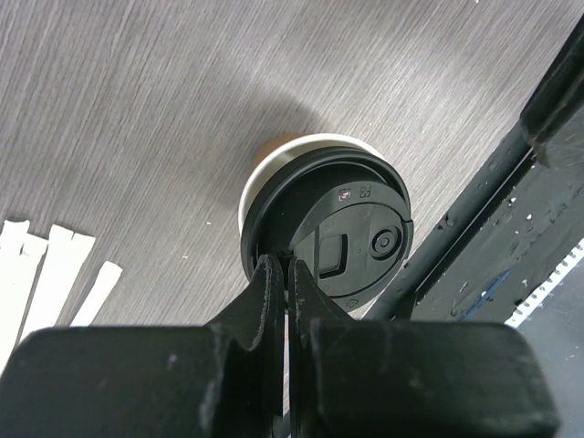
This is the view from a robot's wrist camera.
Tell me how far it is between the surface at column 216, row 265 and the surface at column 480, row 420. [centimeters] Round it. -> Roughly 28 centimeters
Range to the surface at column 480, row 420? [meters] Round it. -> Roughly 0.03 meters
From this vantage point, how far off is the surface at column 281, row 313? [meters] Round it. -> Roughly 0.09 meters
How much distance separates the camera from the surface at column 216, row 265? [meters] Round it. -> Roughly 0.29 meters
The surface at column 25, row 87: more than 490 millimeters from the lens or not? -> No
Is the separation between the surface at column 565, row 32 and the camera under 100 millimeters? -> No
